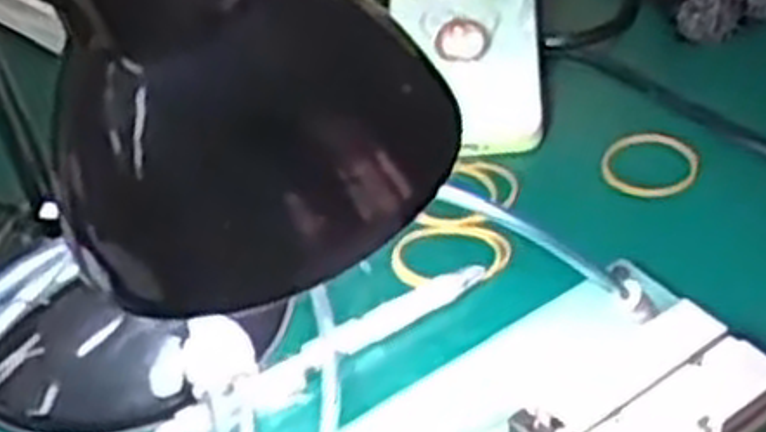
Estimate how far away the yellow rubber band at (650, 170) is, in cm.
59.3
